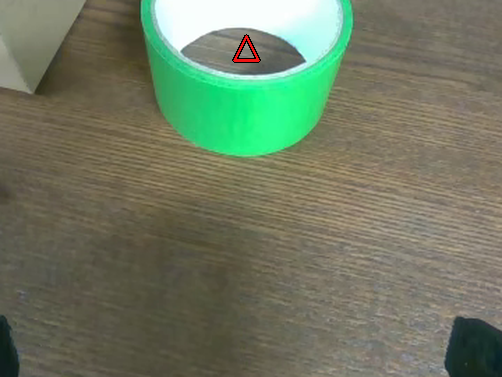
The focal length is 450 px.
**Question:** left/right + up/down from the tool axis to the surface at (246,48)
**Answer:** 0.2 in to the right, 1.2 in up

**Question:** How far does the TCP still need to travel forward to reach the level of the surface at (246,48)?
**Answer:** 7.1 in

